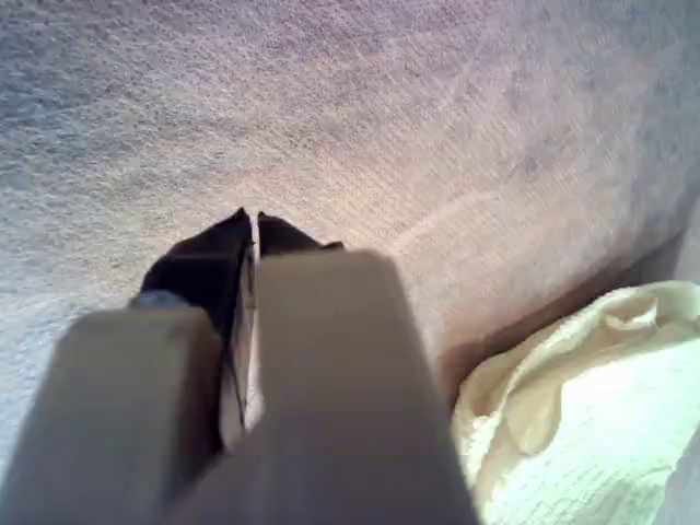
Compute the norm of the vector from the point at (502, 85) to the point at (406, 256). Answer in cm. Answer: 4.5 centimeters
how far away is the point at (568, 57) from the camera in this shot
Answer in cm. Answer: 14.3 centimeters
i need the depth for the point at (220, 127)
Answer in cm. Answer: 9.2 centimeters
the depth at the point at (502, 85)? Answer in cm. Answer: 13.1 centimeters
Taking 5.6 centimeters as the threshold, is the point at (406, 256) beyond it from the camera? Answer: yep
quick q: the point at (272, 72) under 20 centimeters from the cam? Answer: yep
